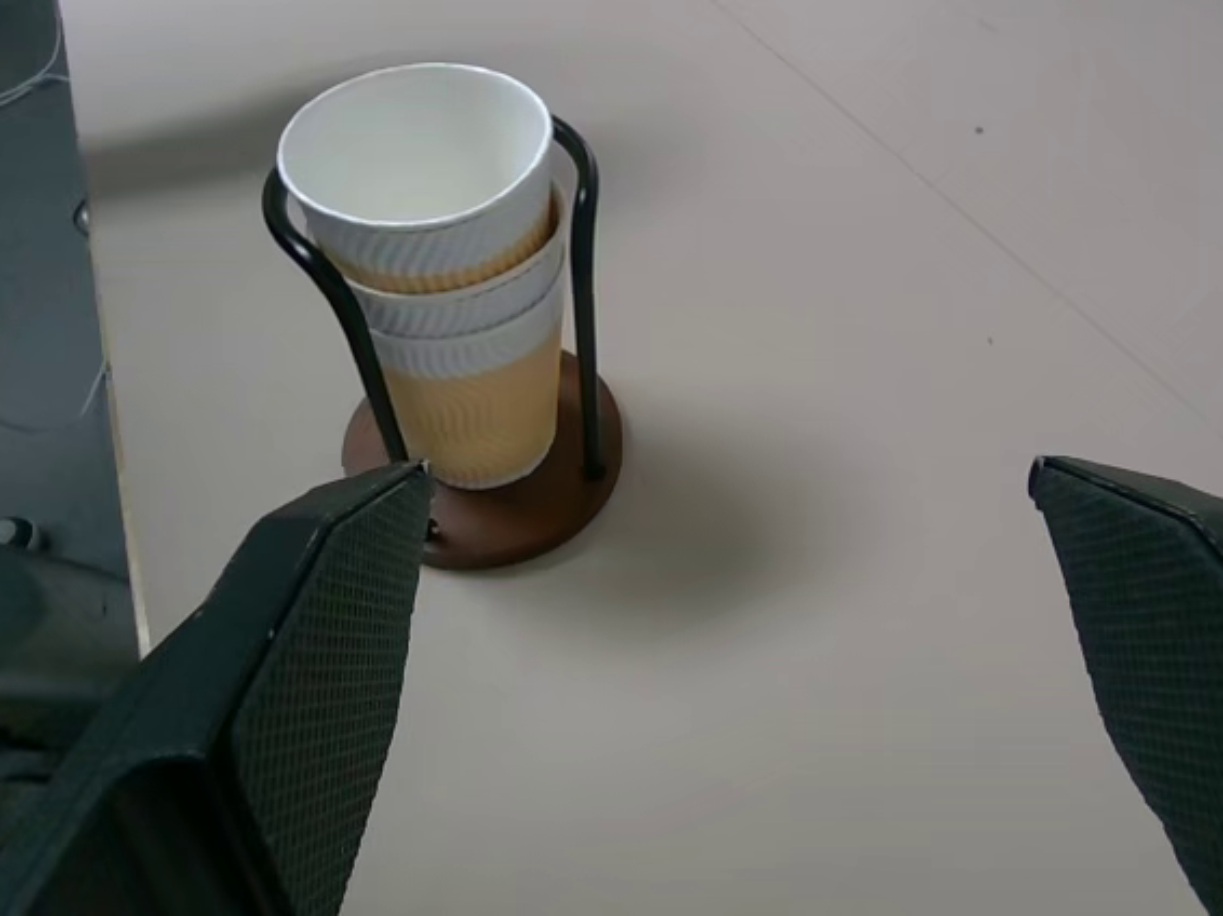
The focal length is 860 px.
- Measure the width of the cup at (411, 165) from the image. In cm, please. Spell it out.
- Seven centimetres
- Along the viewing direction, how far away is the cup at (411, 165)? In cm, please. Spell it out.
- Twenty-five centimetres
